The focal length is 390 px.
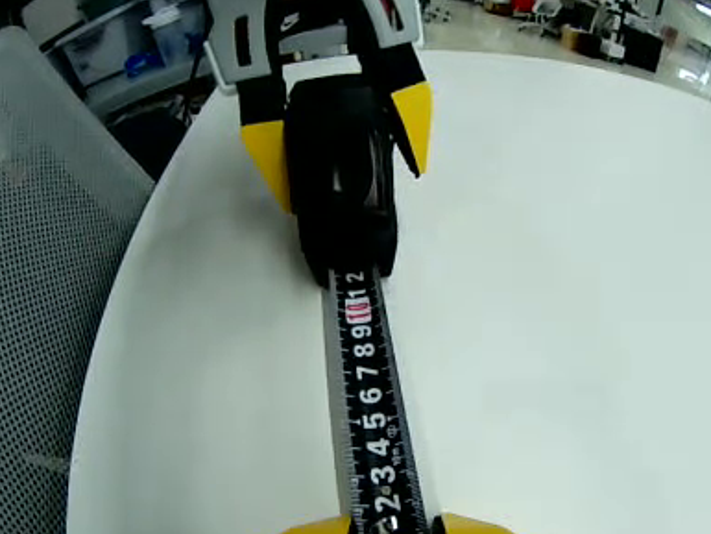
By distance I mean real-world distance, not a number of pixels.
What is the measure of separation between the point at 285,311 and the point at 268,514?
94 millimetres

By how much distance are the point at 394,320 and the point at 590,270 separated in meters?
0.114

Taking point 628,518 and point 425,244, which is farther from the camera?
point 425,244

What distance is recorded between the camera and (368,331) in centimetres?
15.9

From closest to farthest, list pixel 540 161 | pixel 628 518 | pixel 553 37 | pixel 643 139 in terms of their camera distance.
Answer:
pixel 628 518, pixel 540 161, pixel 643 139, pixel 553 37

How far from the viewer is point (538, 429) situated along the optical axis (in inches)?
5.16

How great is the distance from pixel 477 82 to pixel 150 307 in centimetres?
39.3

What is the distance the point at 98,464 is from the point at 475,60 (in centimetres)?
57.2

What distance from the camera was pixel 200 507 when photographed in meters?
0.121

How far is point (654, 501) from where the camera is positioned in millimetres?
100

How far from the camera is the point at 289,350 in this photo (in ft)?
0.552

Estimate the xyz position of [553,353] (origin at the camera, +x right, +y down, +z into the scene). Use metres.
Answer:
(0.087, 0.036, 0.154)

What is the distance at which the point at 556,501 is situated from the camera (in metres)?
0.110

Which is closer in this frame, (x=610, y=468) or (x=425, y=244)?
(x=610, y=468)

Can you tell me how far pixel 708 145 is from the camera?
0.334 metres

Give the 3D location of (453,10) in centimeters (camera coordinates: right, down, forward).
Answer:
(114.7, -349.9, 428.6)

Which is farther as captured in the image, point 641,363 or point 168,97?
point 168,97

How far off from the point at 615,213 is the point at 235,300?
245 millimetres

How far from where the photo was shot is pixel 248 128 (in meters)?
0.170

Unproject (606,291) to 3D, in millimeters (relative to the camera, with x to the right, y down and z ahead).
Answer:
(133, 8, 177)

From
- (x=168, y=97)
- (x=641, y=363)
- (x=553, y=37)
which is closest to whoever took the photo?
(x=641, y=363)

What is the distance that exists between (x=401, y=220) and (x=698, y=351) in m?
0.185

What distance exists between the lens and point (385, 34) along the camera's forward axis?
0.536 ft
